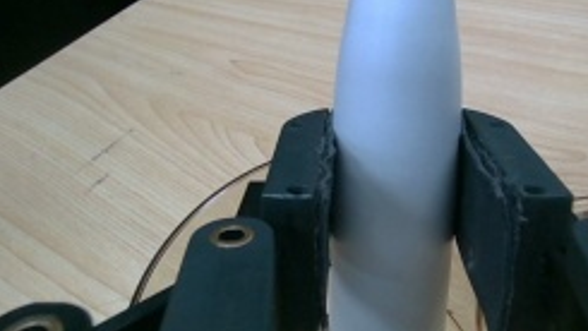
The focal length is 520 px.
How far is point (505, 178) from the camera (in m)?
0.078
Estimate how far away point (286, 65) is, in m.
0.339
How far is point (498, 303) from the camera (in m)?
0.077
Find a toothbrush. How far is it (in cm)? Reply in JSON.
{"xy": [394, 130], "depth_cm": 8.8}
